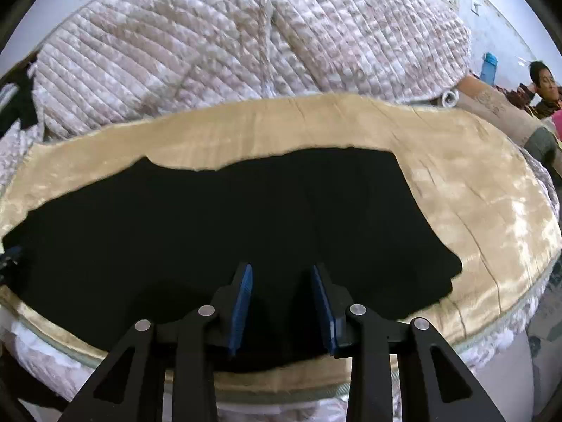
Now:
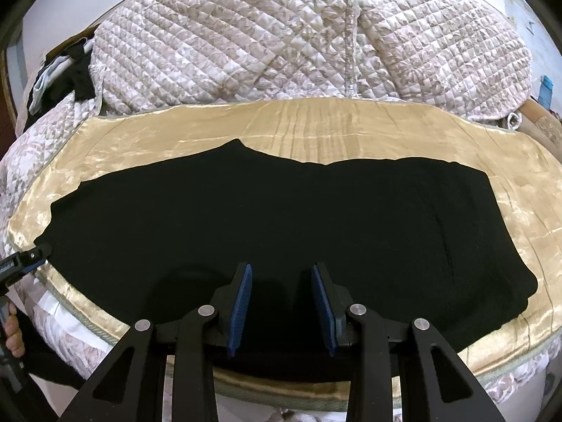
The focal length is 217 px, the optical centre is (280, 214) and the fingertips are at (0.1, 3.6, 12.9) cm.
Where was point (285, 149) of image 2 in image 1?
[187, 159]
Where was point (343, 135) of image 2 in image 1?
[243, 136]
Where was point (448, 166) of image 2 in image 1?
[342, 151]
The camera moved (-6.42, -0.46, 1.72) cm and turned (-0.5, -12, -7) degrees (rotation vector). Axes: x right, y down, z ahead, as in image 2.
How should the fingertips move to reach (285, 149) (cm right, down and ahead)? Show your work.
Same point in image 1: (187, 159)
Lens distortion: too large to triangulate
Depth ≈ 26.9 cm
Right of the camera ≈ 0.7 cm
Down from the camera ≈ -8.3 cm
From the fingertips = (right, down, depth) − fingertips = (0.7, -8.3, 26.9) − (0.1, 3.6, 12.9) = (0.6, -11.9, 14.0) cm
If I closed now, would that point be between the fingertips? no
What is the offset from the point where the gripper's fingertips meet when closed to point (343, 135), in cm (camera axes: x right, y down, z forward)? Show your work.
Same point in image 1: (243, 136)
Lens distortion: too large to triangulate
Depth ≈ 27.9 cm
Right of the camera ≈ 8.8 cm
Down from the camera ≈ -11.0 cm
From the fingertips = (right, down, depth) − fingertips = (8.8, -11.0, 27.9) − (0.1, 3.6, 12.9) = (8.7, -14.6, 15.0) cm
If I closed now, would that point be between the fingertips? no
